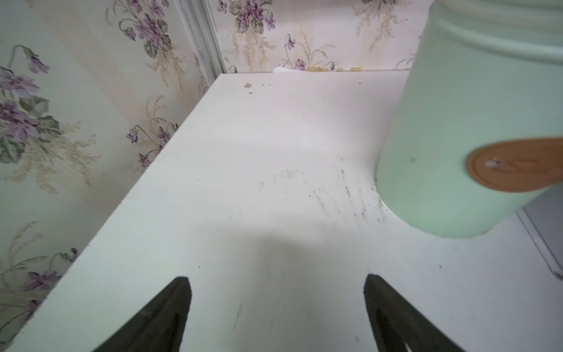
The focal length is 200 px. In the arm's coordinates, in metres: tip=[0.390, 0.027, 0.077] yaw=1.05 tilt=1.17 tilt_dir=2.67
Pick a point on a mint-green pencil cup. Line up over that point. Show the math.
Mint-green pencil cup: at (483, 92)
Spot straight below the gripper: (289, 309)
Gap right in the image ≈ 0.104 m
Gap up in the image ≈ 0.064 m
Image right, in the arm's axes = (cos(yaw), sin(yaw)) = (cos(1.05), sin(1.05)) = (0.498, 0.867)
Image up, in the arm's axes = (-sin(yaw), cos(yaw)) = (-0.867, 0.498)
Move = gap right × image right + gap up × image up = 0.104 × (0.498, 0.867) + 0.064 × (-0.867, 0.498) = (-0.004, 0.122) m
Goal = tip + move = (0.390, 0.027) + (-0.004, 0.122) = (0.386, 0.149) m
Length of the move = √((-0.004)² + 0.122²) = 0.122 m
Lined up to begin with (within 0.02 m)? 0.122 ≥ 0.02, so no
